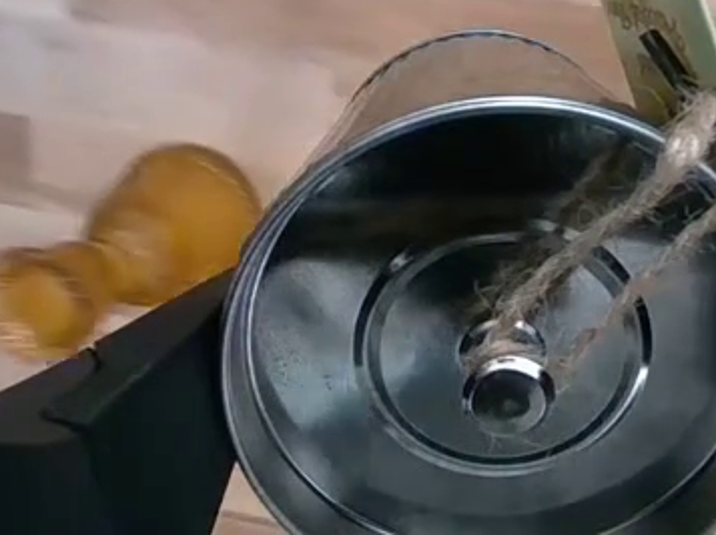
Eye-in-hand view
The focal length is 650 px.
What left/right and up/down correction puts the twine-tied paper tag at <674, 15> dead ahead of the jaws (m)? Roughly is fine.
0.02 m to the right; 0.05 m up
For alignment with the silvery tin holder at <416, 435>, would you move the gripper left or right?
left
I'm the arm. In my wrist camera, how far is the silvery tin holder at <416, 435> above or below where I'm pointing (m)? Roughly is fine.
0.01 m down
If I'm looking through this camera, how far away is the twine-tied paper tag at <674, 15> (m)? Roughly is fine.
approximately 0.09 m
